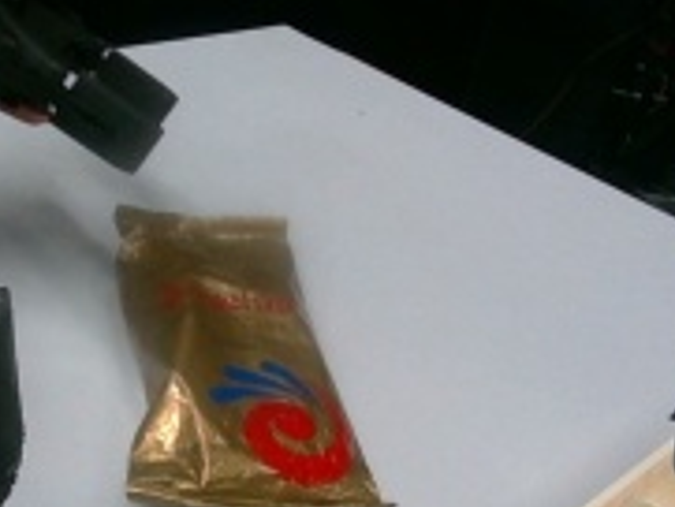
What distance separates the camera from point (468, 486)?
0.320 meters

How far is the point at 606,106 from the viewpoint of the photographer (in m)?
1.748

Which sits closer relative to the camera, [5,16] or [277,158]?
[5,16]

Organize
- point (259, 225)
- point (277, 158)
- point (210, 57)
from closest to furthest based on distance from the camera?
1. point (259, 225)
2. point (277, 158)
3. point (210, 57)

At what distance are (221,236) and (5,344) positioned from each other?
1.037 feet

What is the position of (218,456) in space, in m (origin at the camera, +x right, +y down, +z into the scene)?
(-0.042, 0.071, 0.278)

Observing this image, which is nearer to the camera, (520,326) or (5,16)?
(5,16)

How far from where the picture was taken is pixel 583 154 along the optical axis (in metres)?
1.761

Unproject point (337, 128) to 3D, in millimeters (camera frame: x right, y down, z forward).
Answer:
(-1, -90, 598)

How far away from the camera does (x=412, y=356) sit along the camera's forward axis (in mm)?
386

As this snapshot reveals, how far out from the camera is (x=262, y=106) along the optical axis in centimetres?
61.1

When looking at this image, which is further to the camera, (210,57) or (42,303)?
(210,57)

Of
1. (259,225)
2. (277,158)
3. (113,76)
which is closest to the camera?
(113,76)

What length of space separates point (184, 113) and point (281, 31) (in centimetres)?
22.3

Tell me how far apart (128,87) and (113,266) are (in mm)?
89

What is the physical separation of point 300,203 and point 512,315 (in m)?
0.145

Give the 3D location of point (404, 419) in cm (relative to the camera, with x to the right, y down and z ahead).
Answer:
(2.8, 7.1, 34.6)

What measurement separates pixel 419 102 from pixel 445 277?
258 millimetres

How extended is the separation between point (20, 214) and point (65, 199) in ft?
0.094

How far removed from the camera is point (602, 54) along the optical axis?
5.256 feet

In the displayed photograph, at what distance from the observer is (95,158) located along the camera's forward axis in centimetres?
49.6

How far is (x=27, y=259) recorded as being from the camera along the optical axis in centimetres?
39.6

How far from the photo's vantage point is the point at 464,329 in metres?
0.411
